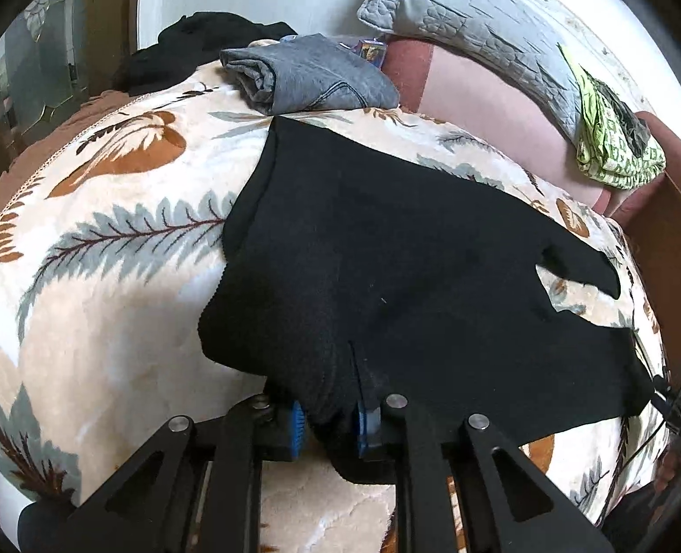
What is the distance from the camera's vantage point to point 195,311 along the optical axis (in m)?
0.13

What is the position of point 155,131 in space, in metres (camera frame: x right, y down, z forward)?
(-0.181, -0.146, 0.193)

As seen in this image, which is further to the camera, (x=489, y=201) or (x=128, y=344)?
(x=489, y=201)

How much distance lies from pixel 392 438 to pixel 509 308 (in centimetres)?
16.5

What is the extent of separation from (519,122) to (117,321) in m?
0.75

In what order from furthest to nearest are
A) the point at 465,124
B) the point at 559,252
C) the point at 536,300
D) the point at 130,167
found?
the point at 465,124, the point at 559,252, the point at 536,300, the point at 130,167

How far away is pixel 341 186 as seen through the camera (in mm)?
199

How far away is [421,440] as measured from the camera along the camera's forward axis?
2.41 inches

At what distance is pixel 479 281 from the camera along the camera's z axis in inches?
7.36

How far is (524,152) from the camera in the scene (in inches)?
19.34

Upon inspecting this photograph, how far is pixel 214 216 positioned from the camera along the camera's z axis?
6.48 inches

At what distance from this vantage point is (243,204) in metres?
0.17

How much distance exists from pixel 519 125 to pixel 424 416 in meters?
0.68

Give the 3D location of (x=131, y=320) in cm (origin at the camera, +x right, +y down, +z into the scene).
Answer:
(-11.5, 2.4, 11.5)

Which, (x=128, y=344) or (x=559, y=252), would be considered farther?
(x=559, y=252)

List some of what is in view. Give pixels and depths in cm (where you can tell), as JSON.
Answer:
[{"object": "leaf-patterned blanket", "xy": [112, 326], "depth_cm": 10.9}, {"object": "grey pillow", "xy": [482, 41]}]

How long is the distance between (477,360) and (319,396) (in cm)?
11.3

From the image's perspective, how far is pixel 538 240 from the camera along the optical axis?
24.1 cm
